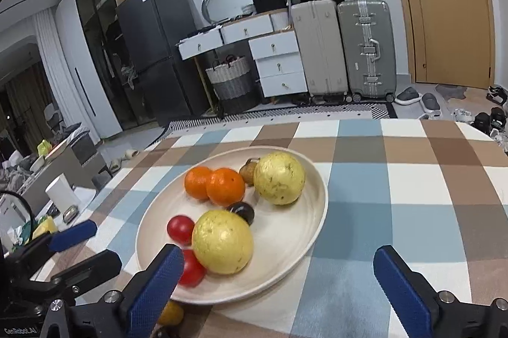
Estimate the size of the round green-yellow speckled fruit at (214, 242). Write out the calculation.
Actual size ≈ 4.7 cm
Opposite edges: (191, 242), (253, 242)
Apparent size = 253 − 191 = 62 px
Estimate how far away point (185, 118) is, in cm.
206.4
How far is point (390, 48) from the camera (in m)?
1.22
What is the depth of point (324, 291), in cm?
15.7
